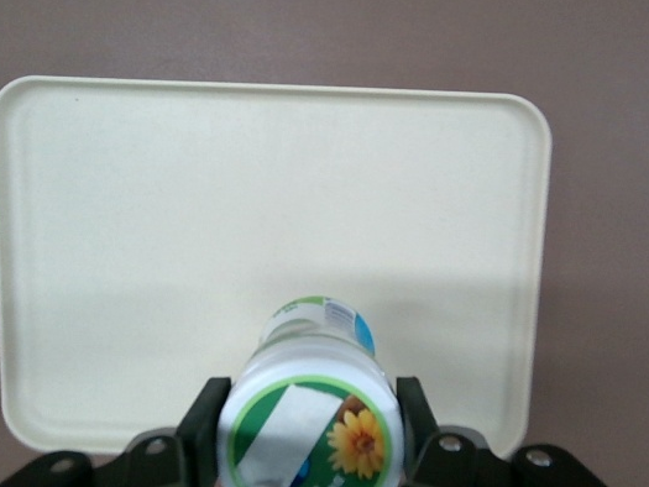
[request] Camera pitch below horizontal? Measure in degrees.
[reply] 82 degrees
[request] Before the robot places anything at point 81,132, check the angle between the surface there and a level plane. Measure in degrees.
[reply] 0 degrees
